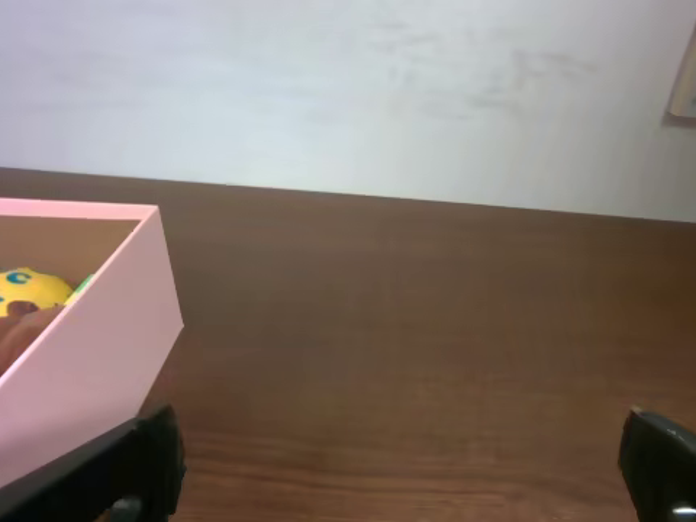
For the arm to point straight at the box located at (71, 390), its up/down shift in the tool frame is 7.9 centimeters down.
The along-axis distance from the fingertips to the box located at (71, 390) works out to 10.4 centimeters.
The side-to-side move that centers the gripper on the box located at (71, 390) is 16.1 centimeters left.
